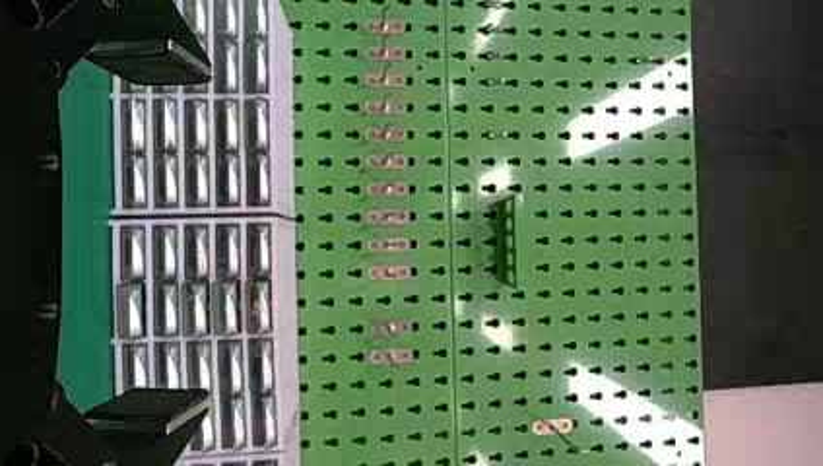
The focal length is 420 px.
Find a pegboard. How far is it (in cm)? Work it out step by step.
Location: (540, 86)
Opposite edges: (300, 237), (695, 227)
Size in the image = √((695 - 300)² + (237 - 227)²) = 395 px
Physical size ≈ 75.9 cm
Distance = focal length × physical size / size in the image = 420 × 75.9 / 395 = 80.7 cm
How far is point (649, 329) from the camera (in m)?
0.804
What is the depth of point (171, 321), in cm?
56.6
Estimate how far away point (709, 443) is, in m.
0.906
